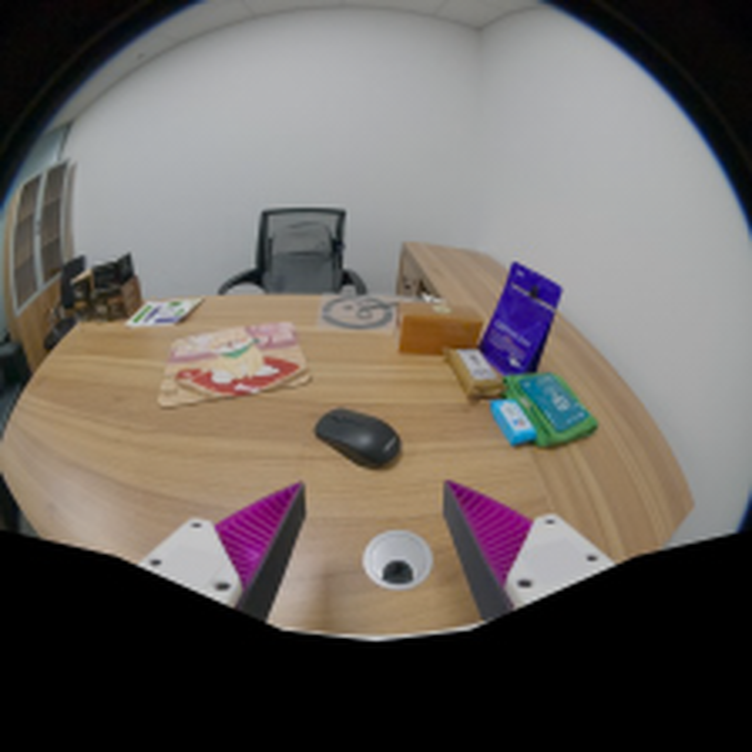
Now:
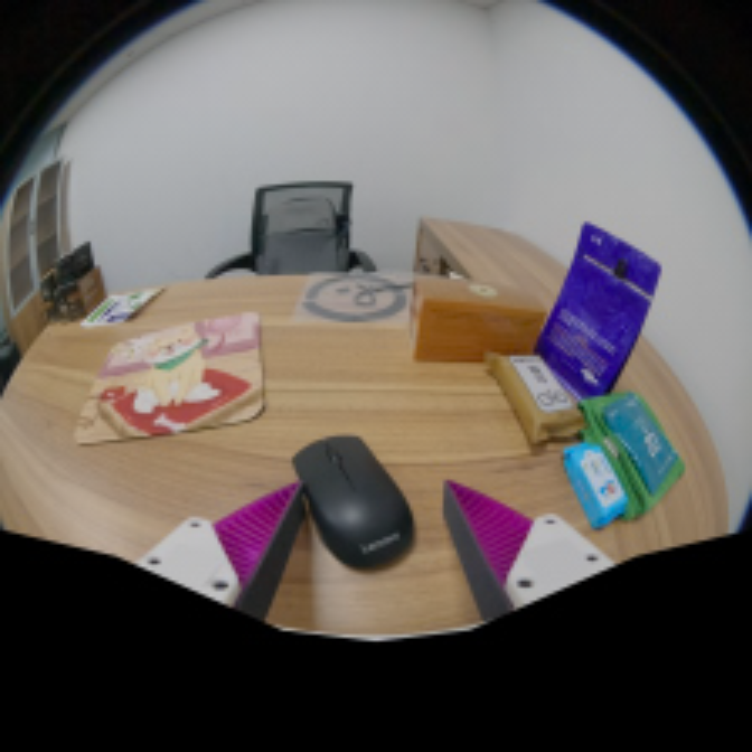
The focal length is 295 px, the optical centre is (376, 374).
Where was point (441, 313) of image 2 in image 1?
[415, 324]
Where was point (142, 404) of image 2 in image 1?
[220, 378]
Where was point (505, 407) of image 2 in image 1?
[453, 379]
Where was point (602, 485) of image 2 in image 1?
[514, 419]
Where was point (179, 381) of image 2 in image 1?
[246, 364]
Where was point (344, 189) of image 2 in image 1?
[338, 216]
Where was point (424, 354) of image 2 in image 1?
[405, 349]
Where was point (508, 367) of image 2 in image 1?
[456, 356]
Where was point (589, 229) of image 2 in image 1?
[516, 266]
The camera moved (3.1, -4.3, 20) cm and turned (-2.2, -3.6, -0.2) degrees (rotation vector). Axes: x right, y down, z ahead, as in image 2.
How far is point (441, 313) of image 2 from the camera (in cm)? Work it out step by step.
Same point in image 1: (415, 324)
Lens distortion: small
Without the rotation = (415, 324) rotated by (2.2, 3.6, 0.2) degrees = (435, 312)
Parallax in x = 435 − 441 = -6 px, too small to triangulate
Depth ≈ 29.4 cm
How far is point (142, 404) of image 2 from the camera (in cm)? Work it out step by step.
Same point in image 1: (220, 378)
Lens distortion: too large to triangulate
Depth ≈ 24.2 cm
